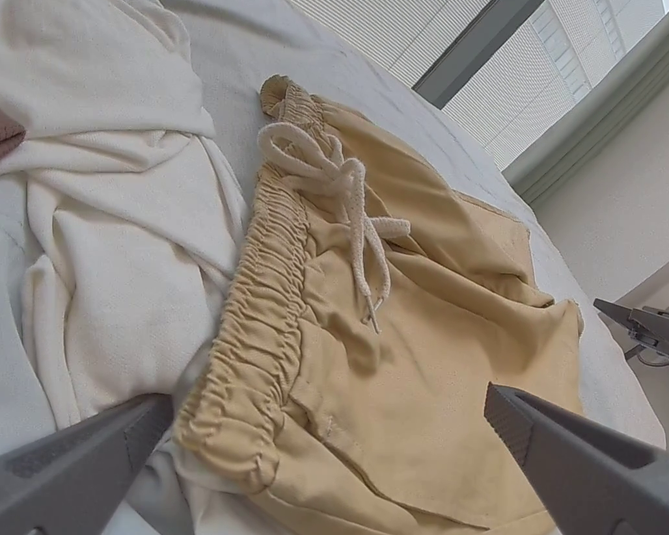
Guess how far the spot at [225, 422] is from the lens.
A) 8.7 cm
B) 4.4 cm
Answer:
A
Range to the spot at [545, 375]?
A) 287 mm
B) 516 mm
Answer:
A
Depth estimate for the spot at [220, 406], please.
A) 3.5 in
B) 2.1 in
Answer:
A
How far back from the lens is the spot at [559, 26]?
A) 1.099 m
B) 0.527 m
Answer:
A
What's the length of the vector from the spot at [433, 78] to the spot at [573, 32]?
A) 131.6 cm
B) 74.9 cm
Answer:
B
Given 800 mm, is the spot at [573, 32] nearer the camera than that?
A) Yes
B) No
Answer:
B
